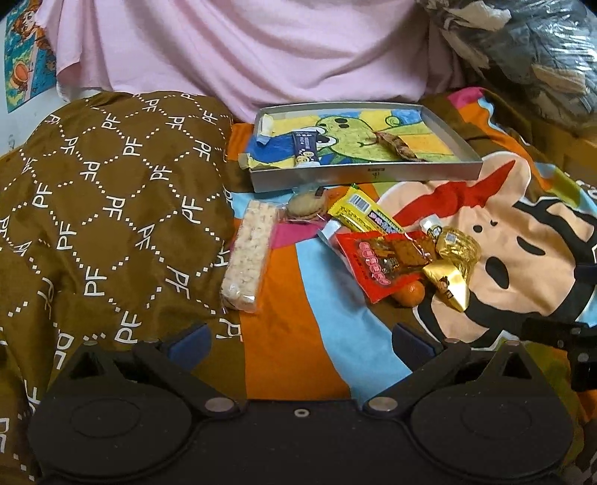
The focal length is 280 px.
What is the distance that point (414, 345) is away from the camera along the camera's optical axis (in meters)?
0.114

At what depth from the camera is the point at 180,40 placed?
36.2cm

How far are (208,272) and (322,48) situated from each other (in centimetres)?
50.3

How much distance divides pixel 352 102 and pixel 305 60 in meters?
0.133

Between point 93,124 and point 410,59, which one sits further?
point 410,59

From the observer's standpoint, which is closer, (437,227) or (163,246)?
(163,246)

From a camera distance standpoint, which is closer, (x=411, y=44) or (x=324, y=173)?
(x=324, y=173)

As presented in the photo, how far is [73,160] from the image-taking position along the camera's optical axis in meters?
0.261

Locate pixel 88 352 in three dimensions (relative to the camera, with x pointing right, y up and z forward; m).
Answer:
(-0.072, -0.032, 0.070)

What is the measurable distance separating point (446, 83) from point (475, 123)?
0.223 m

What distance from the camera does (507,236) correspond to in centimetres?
28.5

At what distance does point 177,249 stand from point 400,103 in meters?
0.516

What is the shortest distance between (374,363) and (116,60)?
642 mm

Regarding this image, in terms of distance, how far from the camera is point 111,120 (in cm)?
30.8

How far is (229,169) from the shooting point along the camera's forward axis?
399 mm

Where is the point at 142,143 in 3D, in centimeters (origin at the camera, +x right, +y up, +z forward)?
(-21.9, 15.7, 31.7)

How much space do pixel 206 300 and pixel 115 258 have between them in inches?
4.38

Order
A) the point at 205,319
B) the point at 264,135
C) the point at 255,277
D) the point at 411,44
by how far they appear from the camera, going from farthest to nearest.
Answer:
the point at 411,44 → the point at 264,135 → the point at 255,277 → the point at 205,319

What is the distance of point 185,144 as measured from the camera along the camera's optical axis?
32.8cm

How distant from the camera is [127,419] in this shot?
0.144 ft

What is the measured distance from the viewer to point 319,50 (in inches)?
18.16

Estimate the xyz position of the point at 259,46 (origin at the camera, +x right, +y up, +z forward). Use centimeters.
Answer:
(-8.5, 42.8, 44.6)

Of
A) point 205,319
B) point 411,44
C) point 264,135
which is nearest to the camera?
point 205,319
